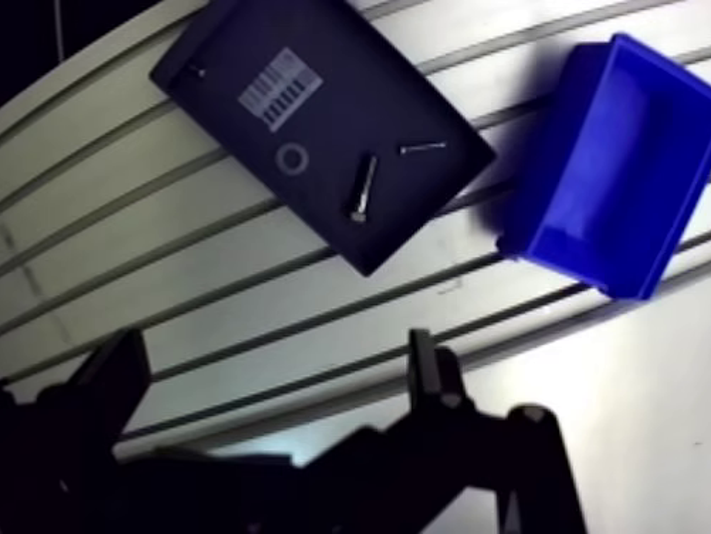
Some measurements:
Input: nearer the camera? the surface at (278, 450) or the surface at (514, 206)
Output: The surface at (514, 206)
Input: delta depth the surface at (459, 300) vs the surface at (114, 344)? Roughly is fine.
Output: 269mm
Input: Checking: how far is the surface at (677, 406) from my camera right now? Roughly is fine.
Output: 440mm
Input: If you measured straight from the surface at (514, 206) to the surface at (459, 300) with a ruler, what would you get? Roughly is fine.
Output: 89mm
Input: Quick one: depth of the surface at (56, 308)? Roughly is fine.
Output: 437mm
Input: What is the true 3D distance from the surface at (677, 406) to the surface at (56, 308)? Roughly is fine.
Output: 585mm
